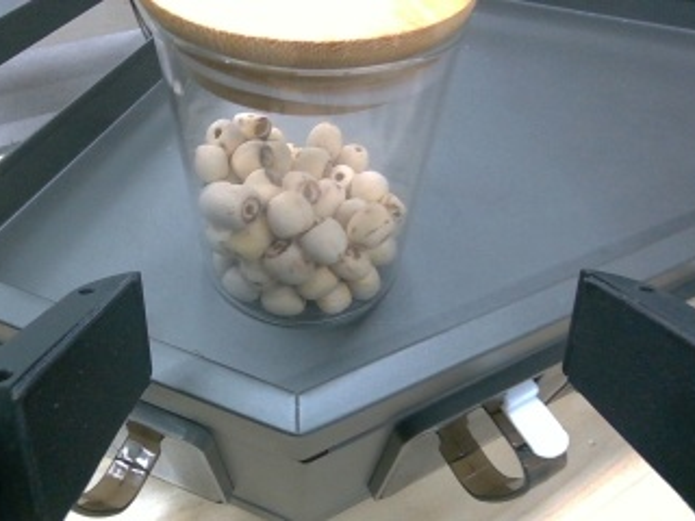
**Question:** How distant is pixel (689, 70) from the seed jar at (300, 207)?
Options: 5.5 inches | 9.7 inches
**Answer:** 9.7 inches

**Question:** Depth of the seed jar at (300, 207) from the viewer?
Options: 7.0 inches | 18.6 inches | 4.3 inches | 11.4 inches
**Answer:** 4.3 inches

**Question:** Check which of pixel (411, 413) and pixel (524, 257) is farther from the camera.
Options: pixel (411, 413) | pixel (524, 257)
**Answer:** pixel (524, 257)

**Question:** Let me know the depth of pixel (387, 272).
Options: 1.2 inches | 2.5 inches | 11.8 inches | 5.5 inches
**Answer:** 5.5 inches

**Question:** Guess how far pixel (689, 70) is from the lens.
Options: 9.9 inches | 22.5 inches | 14.9 inches | 6.6 inches
**Answer:** 9.9 inches

**Question:** Would you say pixel (24, 183) sits under 10 inches away from the camera?
Options: No | Yes
**Answer:** Yes

